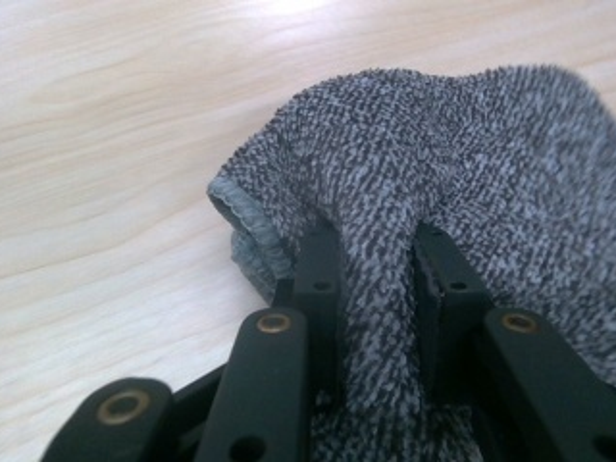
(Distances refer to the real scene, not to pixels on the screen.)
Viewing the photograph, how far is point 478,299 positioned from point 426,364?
0.016 metres

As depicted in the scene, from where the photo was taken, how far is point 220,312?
0.415 feet

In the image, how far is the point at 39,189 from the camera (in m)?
0.140

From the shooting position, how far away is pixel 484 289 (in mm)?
69

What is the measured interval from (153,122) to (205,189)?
0.033 metres

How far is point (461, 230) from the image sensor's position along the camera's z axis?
0.091m

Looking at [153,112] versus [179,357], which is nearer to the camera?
[179,357]

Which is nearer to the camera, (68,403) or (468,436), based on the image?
(468,436)

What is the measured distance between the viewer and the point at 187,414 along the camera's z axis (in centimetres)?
6.5

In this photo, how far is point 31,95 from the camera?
152 mm

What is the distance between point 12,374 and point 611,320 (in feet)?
0.497

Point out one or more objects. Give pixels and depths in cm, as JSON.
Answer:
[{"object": "cloth", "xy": [464, 174], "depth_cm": 9.8}]

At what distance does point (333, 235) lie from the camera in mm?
87

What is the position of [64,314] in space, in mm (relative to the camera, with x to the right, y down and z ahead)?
(-71, 24, 126)

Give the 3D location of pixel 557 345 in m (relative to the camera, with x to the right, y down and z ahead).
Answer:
(0.037, 0.017, 0.059)

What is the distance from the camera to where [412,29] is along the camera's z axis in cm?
16.5

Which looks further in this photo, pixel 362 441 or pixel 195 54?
pixel 195 54

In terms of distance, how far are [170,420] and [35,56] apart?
15.6 centimetres
